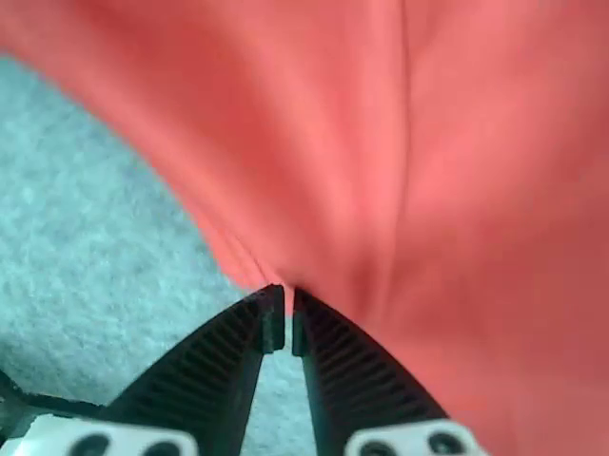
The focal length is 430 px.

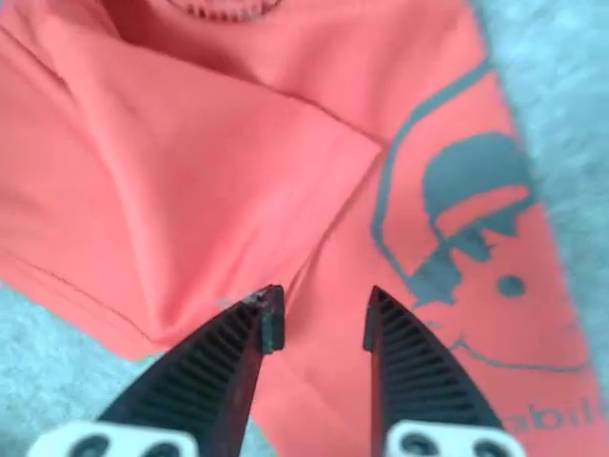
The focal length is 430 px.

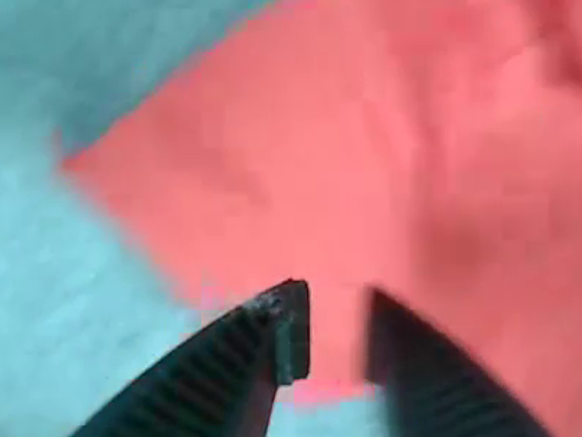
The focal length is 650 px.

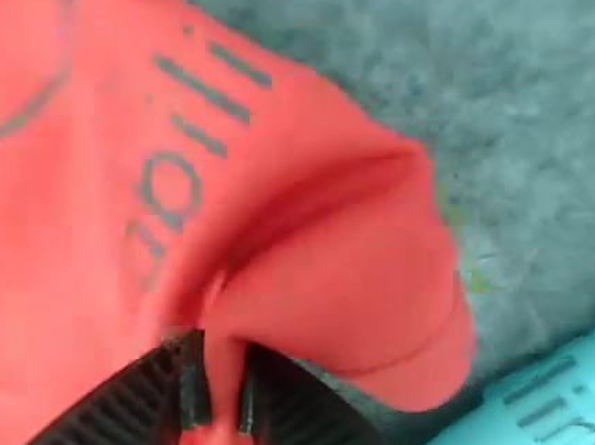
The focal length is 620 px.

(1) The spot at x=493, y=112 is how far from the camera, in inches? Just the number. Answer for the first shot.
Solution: 4.7
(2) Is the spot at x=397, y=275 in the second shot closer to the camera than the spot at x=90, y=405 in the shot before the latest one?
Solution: Yes
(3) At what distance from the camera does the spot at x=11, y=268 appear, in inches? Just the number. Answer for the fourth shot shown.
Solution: 5.3
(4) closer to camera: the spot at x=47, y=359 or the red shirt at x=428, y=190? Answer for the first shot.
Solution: red shirt at x=428, y=190
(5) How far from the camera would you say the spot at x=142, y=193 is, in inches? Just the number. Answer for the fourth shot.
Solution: 4.8
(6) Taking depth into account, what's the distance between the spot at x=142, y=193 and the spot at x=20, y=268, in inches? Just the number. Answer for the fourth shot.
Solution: 1.4
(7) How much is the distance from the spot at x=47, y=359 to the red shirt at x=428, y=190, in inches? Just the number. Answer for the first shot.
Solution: 7.1
